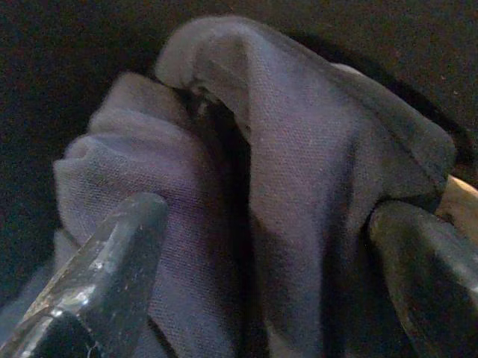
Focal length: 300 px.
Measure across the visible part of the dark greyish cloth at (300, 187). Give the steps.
Physical span ≈ 12.9 cm
Edges: (57, 187), (444, 187)
Span in pixels = 444 − 57 = 387 px
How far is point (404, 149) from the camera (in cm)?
10.0
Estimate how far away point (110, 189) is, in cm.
10.1
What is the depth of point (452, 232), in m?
0.07
